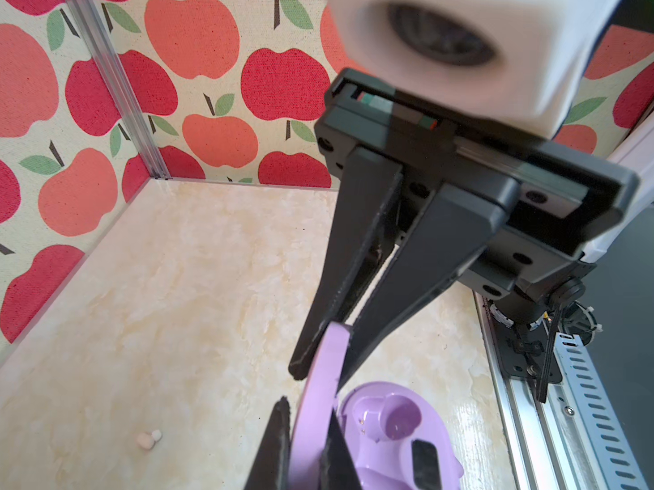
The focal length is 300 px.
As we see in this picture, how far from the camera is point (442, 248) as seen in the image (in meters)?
0.092

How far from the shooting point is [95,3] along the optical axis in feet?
1.736

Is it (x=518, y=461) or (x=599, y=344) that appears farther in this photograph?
(x=599, y=344)

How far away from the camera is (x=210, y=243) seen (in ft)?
1.896

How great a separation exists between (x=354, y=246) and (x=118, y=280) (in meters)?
0.570

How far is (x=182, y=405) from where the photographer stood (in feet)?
1.274

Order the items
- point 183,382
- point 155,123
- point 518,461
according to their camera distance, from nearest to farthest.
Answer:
point 518,461, point 183,382, point 155,123

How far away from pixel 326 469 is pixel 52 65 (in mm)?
743

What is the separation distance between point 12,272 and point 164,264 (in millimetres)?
234

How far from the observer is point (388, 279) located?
0.097 meters

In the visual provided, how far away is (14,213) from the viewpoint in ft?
1.493

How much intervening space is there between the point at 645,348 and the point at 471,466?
30.5cm

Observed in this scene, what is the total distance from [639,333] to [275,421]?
60.1 cm

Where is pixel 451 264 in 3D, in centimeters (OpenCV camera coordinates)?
(3.6, 0.5, 9.1)

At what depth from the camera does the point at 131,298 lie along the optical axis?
0.494 meters

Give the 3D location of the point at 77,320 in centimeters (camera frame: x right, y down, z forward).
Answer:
(-41.5, 11.8, 46.5)

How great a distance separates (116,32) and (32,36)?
143mm

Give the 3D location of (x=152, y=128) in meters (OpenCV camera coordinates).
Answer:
(-0.428, -0.268, 0.701)

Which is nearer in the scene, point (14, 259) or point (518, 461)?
point (518, 461)

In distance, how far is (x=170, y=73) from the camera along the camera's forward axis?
605 mm

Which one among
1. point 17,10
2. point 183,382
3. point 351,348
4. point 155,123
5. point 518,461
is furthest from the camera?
point 155,123

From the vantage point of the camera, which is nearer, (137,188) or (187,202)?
(187,202)

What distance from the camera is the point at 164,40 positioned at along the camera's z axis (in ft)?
1.840
